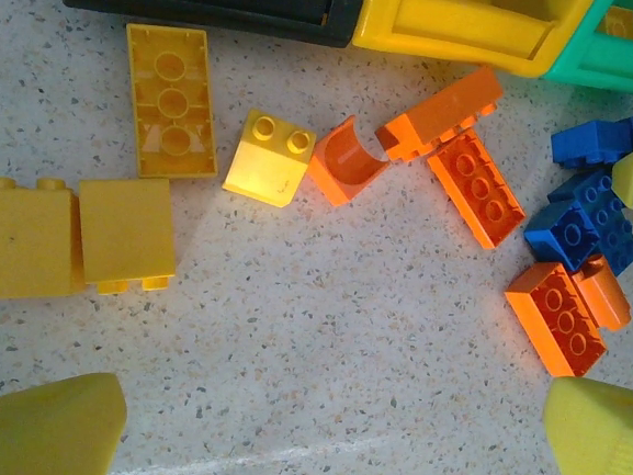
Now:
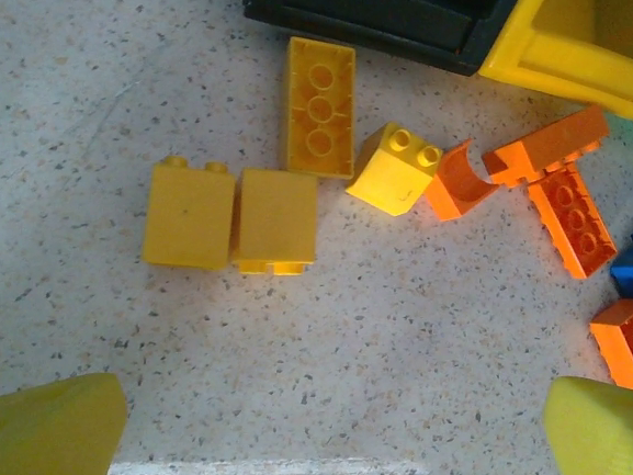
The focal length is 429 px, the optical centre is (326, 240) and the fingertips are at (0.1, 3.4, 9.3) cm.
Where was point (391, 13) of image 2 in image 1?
out of view
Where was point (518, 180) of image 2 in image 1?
[413, 153]
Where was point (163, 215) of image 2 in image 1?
out of view
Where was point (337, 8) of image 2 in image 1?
out of view
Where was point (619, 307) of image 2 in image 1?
[533, 272]
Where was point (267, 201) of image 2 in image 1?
[111, 214]
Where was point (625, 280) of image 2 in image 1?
[537, 244]
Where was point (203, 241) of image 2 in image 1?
[40, 269]
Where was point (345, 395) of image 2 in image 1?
[244, 402]
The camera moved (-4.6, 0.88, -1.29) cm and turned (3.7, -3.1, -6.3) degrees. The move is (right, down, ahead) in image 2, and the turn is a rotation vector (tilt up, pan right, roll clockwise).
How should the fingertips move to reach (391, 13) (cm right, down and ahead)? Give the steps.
In image 1: out of view, so can't triangulate
Depth by eye ≈ 19.5 cm
Right of the camera = (x − centre x) × depth / focal length = (391 − 326) × 19.5 / 429 = 3.0 cm
Down from the camera = (y − centre y) × depth / focal length = (13 − 240) × 19.5 / 429 = -10.3 cm
Offset = (right, down, depth) − fingertips = (3.0, -10.3, 19.5) − (0.1, 3.4, 9.3) = (2.9, -13.7, 10.2) cm
Would the fingertips close on that exact spot? no
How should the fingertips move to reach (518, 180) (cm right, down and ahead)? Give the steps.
In image 1: (413, 153)
Lens distortion: small
Without the rotation = (413, 153) rotated by (-3.7, 3.1, 6.3) degrees = (444, 192)
Shift in x = 444 − 518 = -74 px
Pixels from centre = 444 − 326 = 118 px
Depth = (focal length × move right − pixels from centre × move ahead) / shift = (429 × (-4.6) − 118 × (-1.29)) / (-74) = (-1973.4 − (-152.22)) / (-74) = -1821.18 / (-74) = 24.6 cm
Right of the camera = (x − centre x) × depth / focal length = (518 − 326) × 24.6 / 429 = 11.0 cm
Down from the camera = (y − centre y) × depth / focal length = (180 − 240) × 24.6 / 429 = -3.4 cm
Offset = (right, down, depth) − fingertips = (11.0, -3.4, 24.6) − (0.1, 3.4, 9.3) = (10.9, -6.8, 15.3) cm
Would the fingertips close on that exact spot? no
